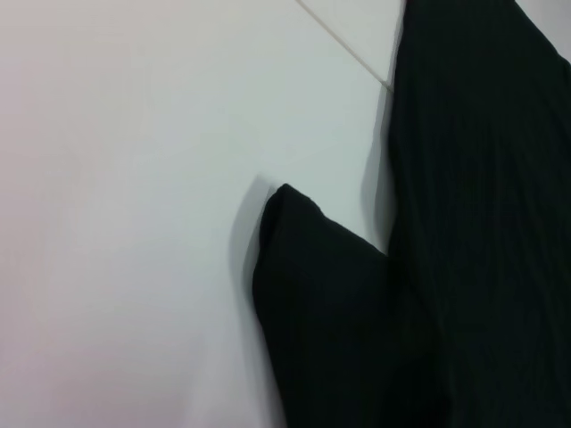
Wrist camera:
The spot at (486, 86) further away than the spot at (384, 190)? Return a boolean.

true

The spot at (210, 247) is less than 500 millimetres from camera, true? Return a boolean.

true

Would you say the spot at (532, 236) or the spot at (77, 325) is farther from the camera?

the spot at (532, 236)

Need depth of the spot at (505, 61) from the camera. [mm]

477 millimetres

please estimate depth for the spot at (426, 176)
[mm]

324 millimetres

Could you work out the distance between the spot at (426, 176) and the spot at (532, 236)? [mm]

115 millimetres

